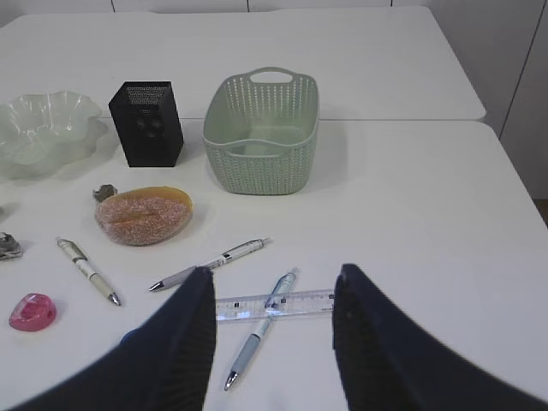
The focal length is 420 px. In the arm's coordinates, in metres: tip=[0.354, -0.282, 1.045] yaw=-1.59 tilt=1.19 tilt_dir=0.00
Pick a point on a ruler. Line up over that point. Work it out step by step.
Ruler: pixel (274, 305)
Going straight down, the gripper lands: below the picture
Offset right in the picture ~ -0.007 m
Offset up in the picture ~ 0.151 m
Picture right, in the arm's axes = (cos(yaw), sin(yaw)) = (cos(-1.59), sin(-1.59)) = (-0.019, -1.000)
Picture up, in the arm's axes = (-sin(yaw), cos(yaw)) = (1.000, -0.019)
Move = offset right * picture right + offset up * picture up = -0.007 * (-0.019, -1.000) + 0.151 * (1.000, -0.019) = (0.151, 0.004) m
Target = tip + move = (0.354, -0.282) + (0.151, 0.004) = (0.505, -0.278) m
Length of the move = sqrt(0.151**2 + 0.004**2) = 0.151 m
Lined up to begin with (within 0.02 m)? 0.151 >= 0.02, so no
